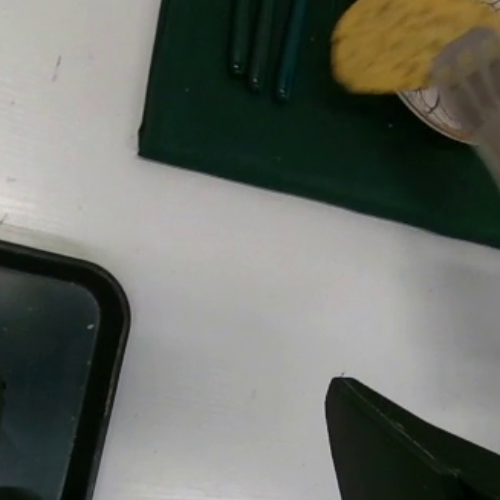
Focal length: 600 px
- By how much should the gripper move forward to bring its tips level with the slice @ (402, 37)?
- 11.1 in
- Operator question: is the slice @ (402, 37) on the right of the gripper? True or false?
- true
